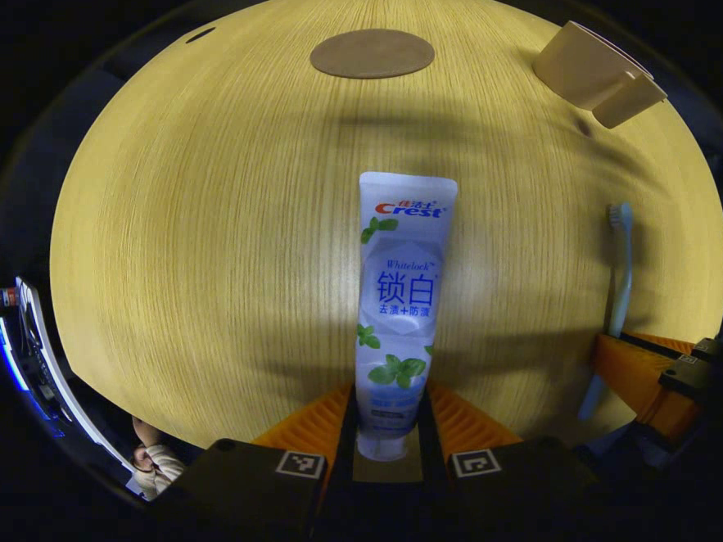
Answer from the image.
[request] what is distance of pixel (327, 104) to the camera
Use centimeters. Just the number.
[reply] 15.9
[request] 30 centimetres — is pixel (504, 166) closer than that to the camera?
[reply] yep
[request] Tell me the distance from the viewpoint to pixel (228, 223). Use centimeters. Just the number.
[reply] 17.5
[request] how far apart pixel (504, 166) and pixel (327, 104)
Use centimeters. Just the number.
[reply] 14.1
